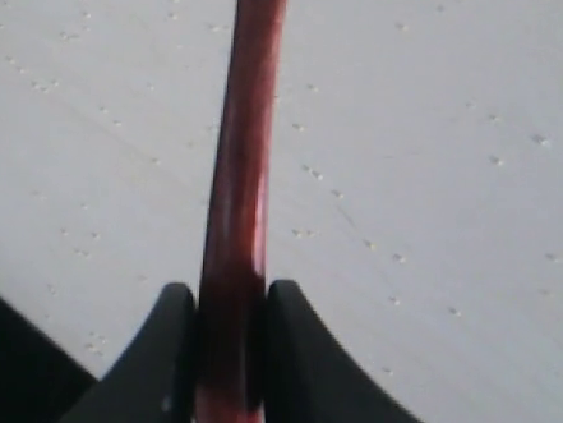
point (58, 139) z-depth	25 cm
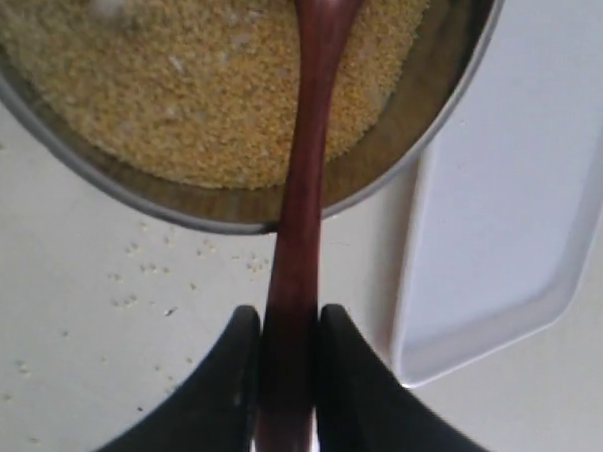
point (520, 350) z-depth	39 cm
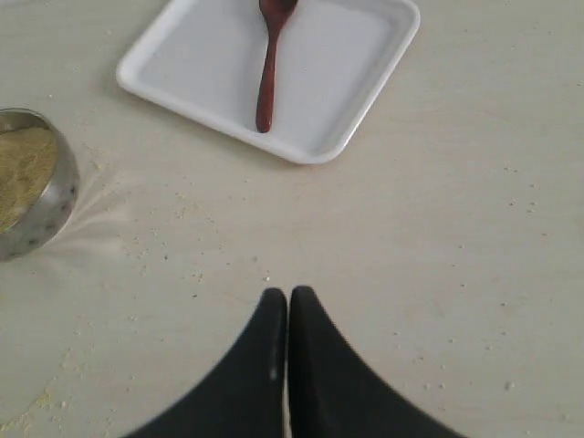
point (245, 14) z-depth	47 cm
